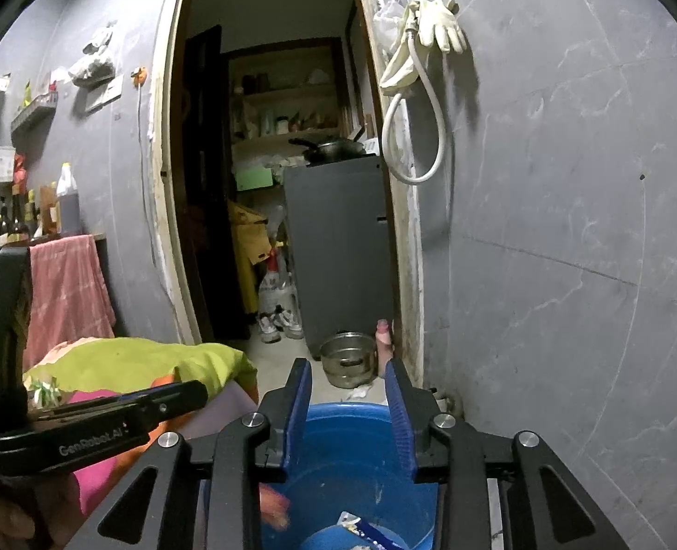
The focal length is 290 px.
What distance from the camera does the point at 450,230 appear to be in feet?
2.56

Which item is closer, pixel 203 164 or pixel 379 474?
pixel 379 474

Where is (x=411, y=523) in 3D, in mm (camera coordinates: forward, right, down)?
(301, 112, 379)

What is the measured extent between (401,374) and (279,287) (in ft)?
5.33

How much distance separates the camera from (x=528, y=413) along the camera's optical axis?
1.485 feet

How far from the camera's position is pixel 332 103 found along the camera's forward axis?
1.83 m

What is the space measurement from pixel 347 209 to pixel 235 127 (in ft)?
4.25

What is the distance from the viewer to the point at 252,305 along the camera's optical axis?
170.2cm

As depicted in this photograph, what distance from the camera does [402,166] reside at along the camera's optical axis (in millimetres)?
755

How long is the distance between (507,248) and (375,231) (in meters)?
0.69

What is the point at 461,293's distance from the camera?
0.76m

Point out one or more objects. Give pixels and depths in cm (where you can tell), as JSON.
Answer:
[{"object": "grey cabinet", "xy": [340, 257], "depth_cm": 116.3}, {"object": "blue-white wrapper", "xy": [375, 538]}, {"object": "blurred orange wrapper", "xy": [275, 503]}, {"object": "grey wall", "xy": [579, 262], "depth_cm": 32.5}, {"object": "steel pot", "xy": [347, 359], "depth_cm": 103.1}]

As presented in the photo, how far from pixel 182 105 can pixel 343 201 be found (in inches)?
29.65

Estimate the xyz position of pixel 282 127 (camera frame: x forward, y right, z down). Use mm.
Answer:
(1845, -403, -1068)

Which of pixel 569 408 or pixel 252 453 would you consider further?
pixel 569 408

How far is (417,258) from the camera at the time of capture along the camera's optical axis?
2.666 ft

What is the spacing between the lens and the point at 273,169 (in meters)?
1.84

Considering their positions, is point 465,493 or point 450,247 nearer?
point 465,493
